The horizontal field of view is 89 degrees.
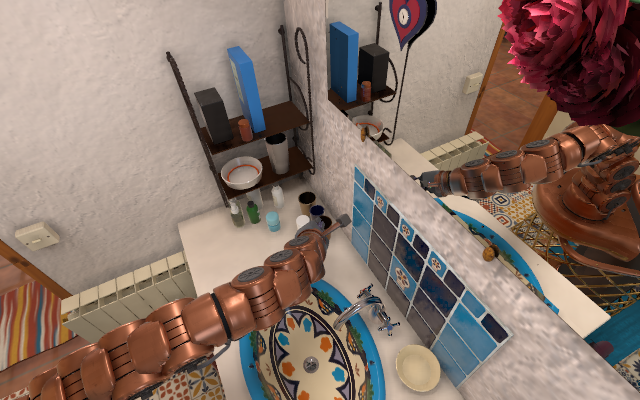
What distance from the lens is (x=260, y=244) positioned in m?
1.146

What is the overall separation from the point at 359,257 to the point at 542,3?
897mm

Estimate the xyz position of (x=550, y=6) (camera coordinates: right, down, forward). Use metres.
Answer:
(0.188, -0.157, 0.267)

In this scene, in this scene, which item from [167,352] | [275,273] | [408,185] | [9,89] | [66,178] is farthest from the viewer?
[66,178]

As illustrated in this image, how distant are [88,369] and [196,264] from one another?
25.75 inches

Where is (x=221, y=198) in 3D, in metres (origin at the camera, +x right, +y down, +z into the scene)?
(-0.376, -0.006, 1.254)

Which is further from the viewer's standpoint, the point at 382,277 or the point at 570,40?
the point at 382,277

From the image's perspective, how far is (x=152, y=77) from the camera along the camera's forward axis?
0.872m

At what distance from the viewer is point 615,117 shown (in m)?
0.262

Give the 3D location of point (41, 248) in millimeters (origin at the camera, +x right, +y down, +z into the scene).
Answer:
(-855, 149, 1009)

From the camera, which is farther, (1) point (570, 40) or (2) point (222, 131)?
(2) point (222, 131)

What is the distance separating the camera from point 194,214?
1.243 meters

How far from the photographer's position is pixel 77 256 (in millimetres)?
1122

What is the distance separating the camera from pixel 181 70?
35.20 inches

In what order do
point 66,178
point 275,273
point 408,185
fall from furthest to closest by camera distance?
point 66,178, point 408,185, point 275,273

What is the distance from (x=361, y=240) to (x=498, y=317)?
49.3 centimetres

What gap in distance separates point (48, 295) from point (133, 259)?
1.181 m

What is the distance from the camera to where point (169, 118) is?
96.3cm

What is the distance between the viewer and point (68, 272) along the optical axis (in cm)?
114.7

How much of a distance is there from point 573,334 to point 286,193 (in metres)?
1.006

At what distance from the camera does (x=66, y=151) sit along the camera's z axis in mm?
891

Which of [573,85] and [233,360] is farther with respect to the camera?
[233,360]

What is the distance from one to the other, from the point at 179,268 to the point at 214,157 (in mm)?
462
